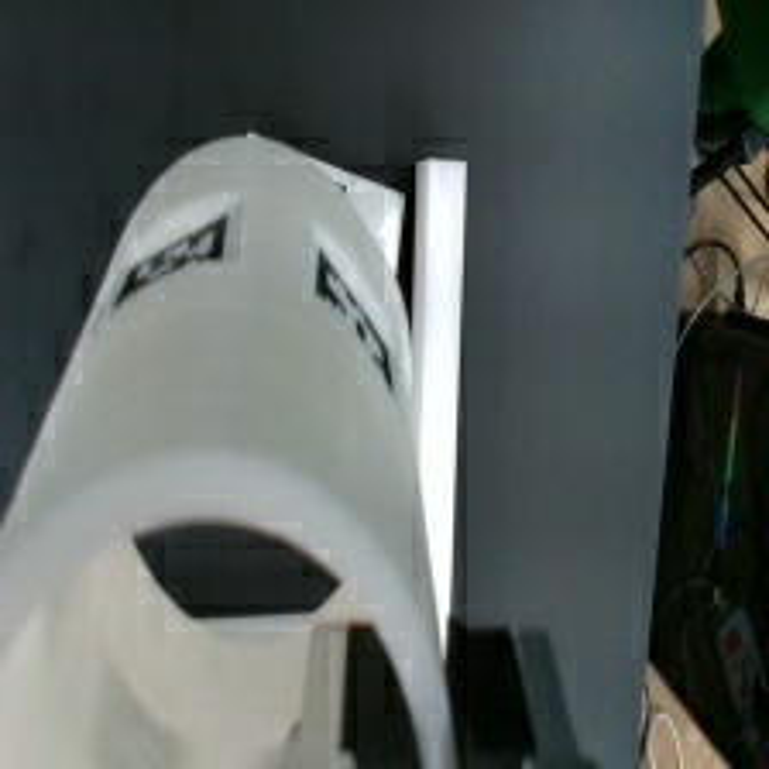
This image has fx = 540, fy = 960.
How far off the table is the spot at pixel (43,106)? 0 millimeters.
